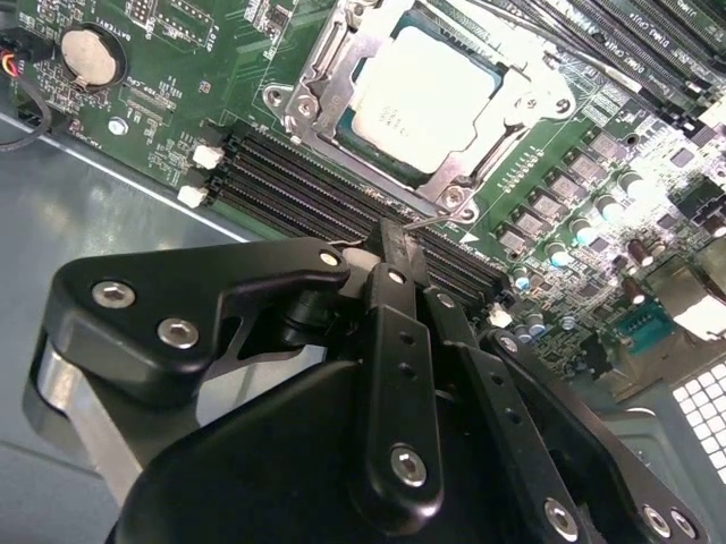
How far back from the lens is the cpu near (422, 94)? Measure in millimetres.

164 mm

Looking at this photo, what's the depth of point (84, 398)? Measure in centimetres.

6.7 cm

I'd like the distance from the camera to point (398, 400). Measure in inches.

2.9 in

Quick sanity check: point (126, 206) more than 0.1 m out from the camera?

yes

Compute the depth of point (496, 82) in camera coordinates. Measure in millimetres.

159 mm

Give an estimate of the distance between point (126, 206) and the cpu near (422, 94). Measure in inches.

5.4 in

